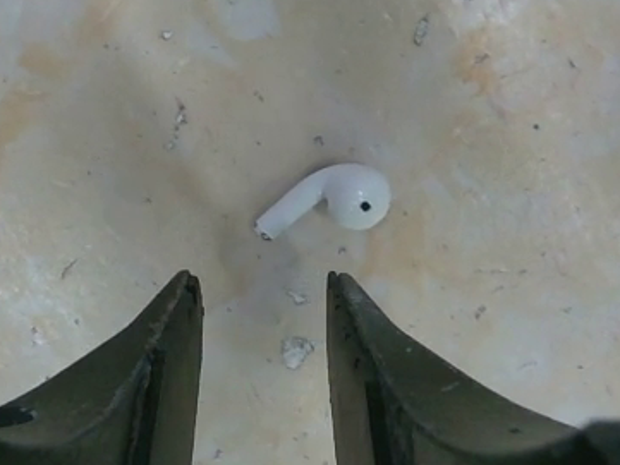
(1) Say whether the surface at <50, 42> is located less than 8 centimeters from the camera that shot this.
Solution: No.
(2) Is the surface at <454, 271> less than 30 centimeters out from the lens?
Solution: Yes.
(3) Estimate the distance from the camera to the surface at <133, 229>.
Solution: About 16.4 centimeters.
